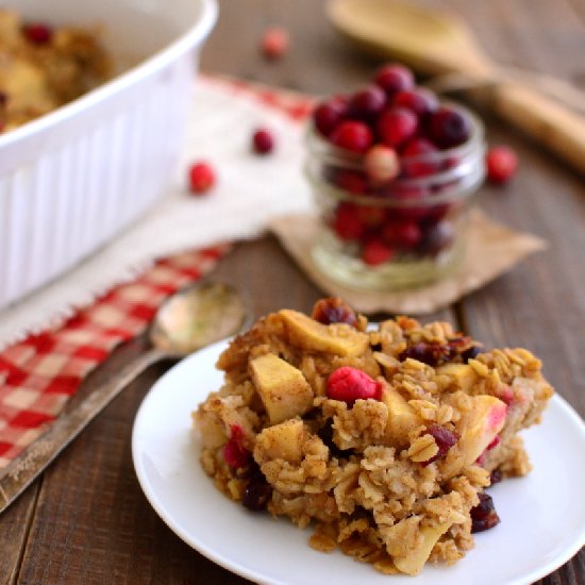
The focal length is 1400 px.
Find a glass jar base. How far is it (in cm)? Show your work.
Pixel: (385, 270)
Edges: (317, 266), (455, 269)
Span in the image = sqrt((455 - 317)^2 + (269 - 266)^2) = 138 px
True span: about 5.1 cm
Distance from the camera = focal length * true span / span in the image = 1400 * 5.1 / 138 = 51.7 cm
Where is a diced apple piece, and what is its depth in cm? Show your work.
Pixel: (322, 335)
Edges: (279, 314), (367, 347)
Span in the image = sqrt((367 - 279)^2 + (347 - 314)^2) = 94 px
True span: about 2.6 cm
Distance from the camera = focal length * true span / span in the image = 1400 * 2.6 / 94 = 38.7 cm
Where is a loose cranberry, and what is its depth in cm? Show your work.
Pixel: (351, 385)
Edges: (327, 382), (381, 388)
Span in the image = sqrt((381 - 327)^2 + (388 - 382)^2) = 54 px
True span: about 1.4 cm
Distance from the camera = focal length * true span / span in the image = 1400 * 1.4 / 54 = 36.3 cm
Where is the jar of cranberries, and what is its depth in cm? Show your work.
Pixel: (393, 183)
Edges: (384, 289), (401, 66)
Span in the image = sqrt((401 - 384)^2 + (289 - 66)^2) = 224 px
True span: about 8.1 cm
Distance from the camera = focal length * true span / span in the image = 1400 * 8.1 / 224 = 50.6 cm
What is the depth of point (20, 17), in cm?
55.5
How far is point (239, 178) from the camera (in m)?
0.59
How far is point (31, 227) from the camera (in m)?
0.45
